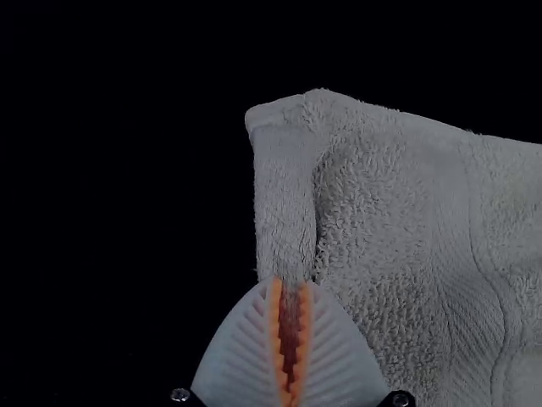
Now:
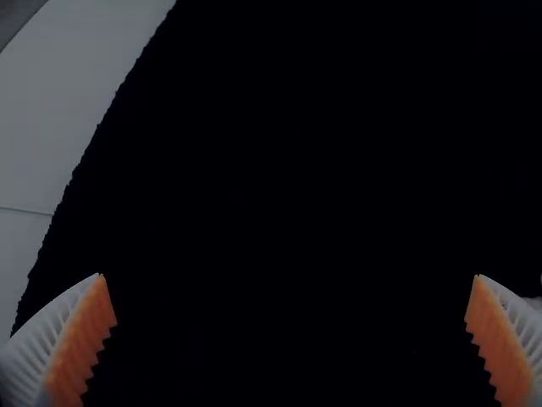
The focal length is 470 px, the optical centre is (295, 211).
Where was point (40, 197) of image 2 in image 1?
out of view
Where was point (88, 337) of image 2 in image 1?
on the gripper
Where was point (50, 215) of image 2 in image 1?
out of view
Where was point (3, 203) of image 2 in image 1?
out of view
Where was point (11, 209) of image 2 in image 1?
out of view
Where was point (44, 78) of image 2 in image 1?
out of view
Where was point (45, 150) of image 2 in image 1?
out of view
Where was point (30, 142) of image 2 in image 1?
out of view
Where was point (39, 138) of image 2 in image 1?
out of view
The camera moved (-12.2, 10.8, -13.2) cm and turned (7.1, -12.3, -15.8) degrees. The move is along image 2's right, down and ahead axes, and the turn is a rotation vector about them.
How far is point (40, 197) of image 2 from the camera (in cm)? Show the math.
Match in image 1: out of view, so can't triangulate
Depth ~ 27.1 cm
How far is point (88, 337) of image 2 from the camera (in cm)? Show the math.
Match in image 1: it moves with the camera, so can't triangulate
Depth ~ 10.4 cm
